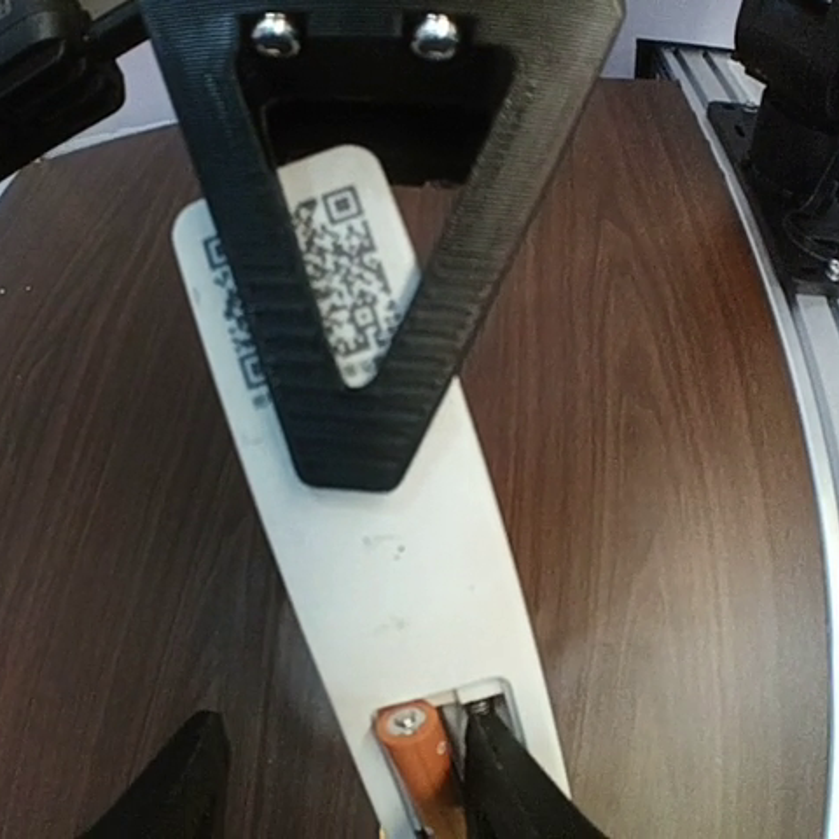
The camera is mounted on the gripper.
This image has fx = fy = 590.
Operator: What's the offset between my fingertips and the orange battery, per axis of my own frame (millimetres)? Reply in plain English.
Robot: Using the gripper's own axes, the move from the fingertips to the orange battery is 11 mm to the right, 9 mm up and 4 mm back.
